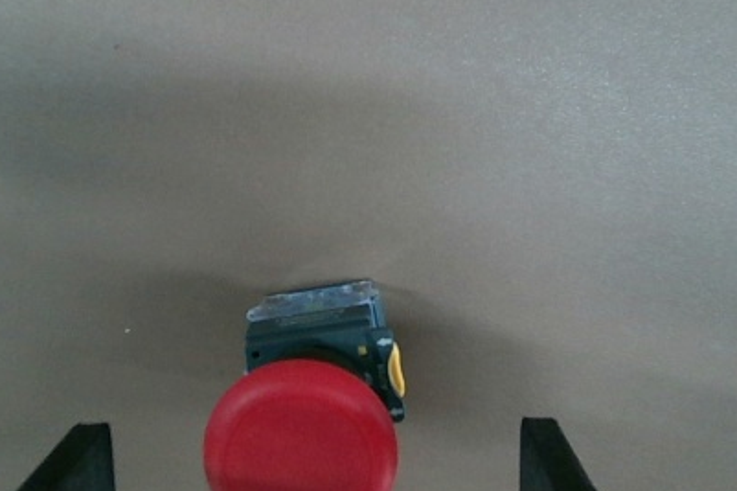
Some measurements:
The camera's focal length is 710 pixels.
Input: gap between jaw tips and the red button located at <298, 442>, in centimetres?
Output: 2.7
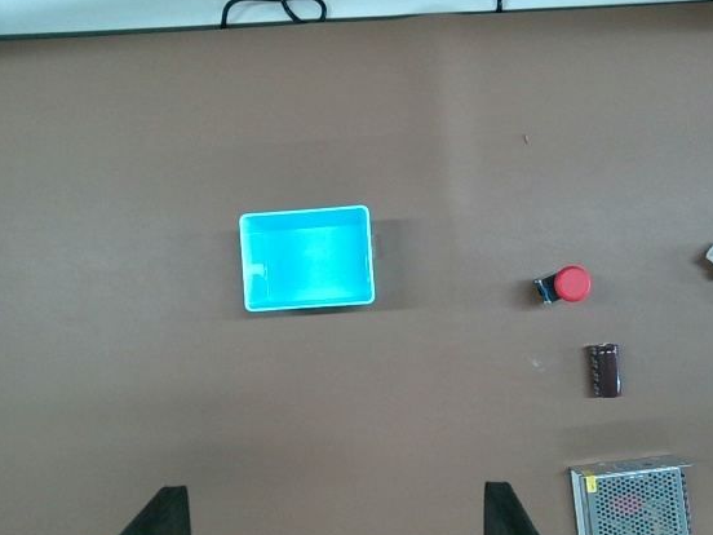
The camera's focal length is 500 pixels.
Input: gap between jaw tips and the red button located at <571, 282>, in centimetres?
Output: 44.3
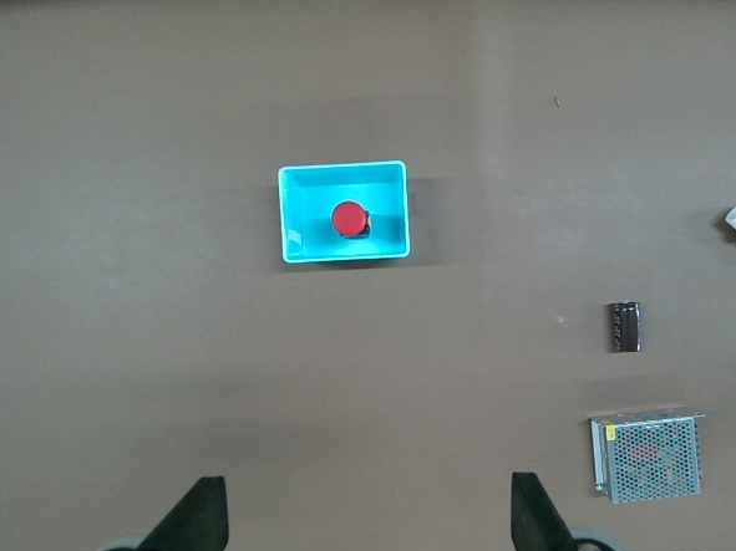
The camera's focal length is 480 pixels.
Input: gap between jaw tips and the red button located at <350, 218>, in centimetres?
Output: 40.4
